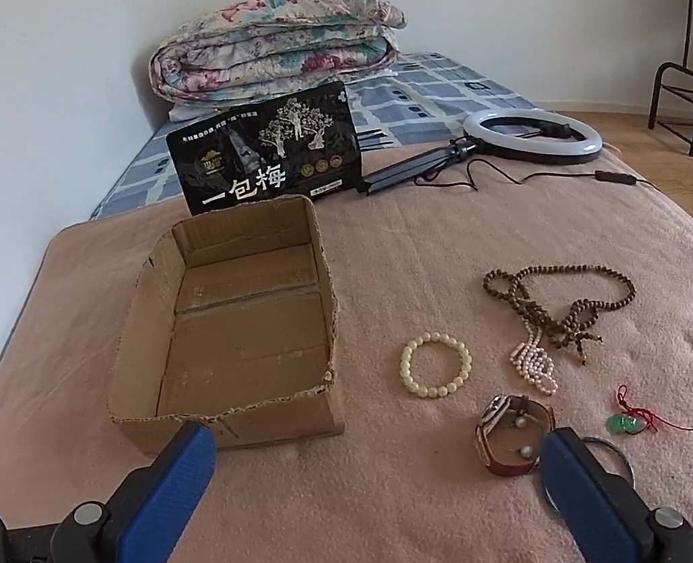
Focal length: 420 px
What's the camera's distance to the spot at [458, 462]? Roughly 254 millimetres.
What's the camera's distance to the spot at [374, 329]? Roughly 361 millimetres.
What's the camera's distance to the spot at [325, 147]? Roughly 524 millimetres.
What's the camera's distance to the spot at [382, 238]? Roughly 467 millimetres.
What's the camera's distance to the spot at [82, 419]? Roughly 317 millimetres.
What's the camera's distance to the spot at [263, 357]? Roughly 344 millimetres.
